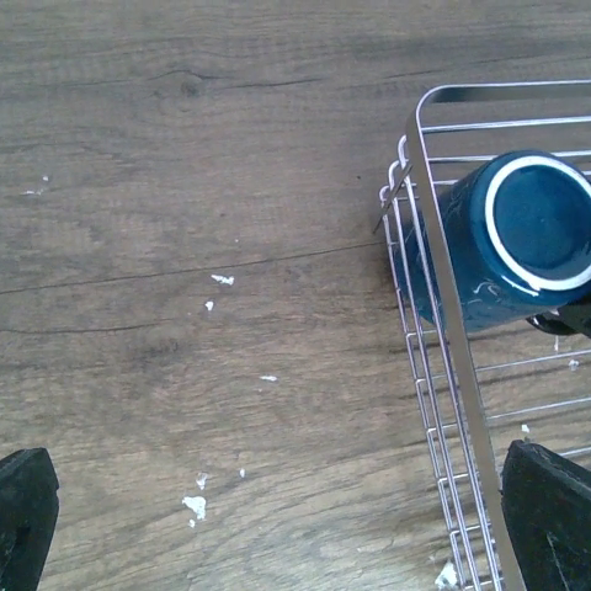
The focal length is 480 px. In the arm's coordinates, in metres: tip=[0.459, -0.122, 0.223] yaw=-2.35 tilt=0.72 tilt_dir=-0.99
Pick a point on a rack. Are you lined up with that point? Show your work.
Rack: at (456, 345)
Spot straight below the gripper: (218, 447)
Error right in the picture ≈ 0.101 m
Error up in the picture ≈ 0.047 m
Picture right, in the arm's axes = (cos(yaw), sin(yaw)) = (cos(-2.35), sin(-2.35)) = (-0.703, -0.711)
Picture up, in the arm's axes = (-sin(yaw), cos(yaw)) = (0.711, -0.703)
Move = error right × picture right + error up × picture up = 0.101 × (-0.703, -0.711) + 0.047 × (0.711, -0.703) = (-0.038, -0.105) m
Goal = tip + move = (0.459, -0.122) + (-0.038, -0.105) = (0.421, -0.227) m
Distance to move = √((-0.038)² + (-0.105)²) = 0.112 m
Lined up (within 0.02 m)? 0.112 ≥ 0.02, so no
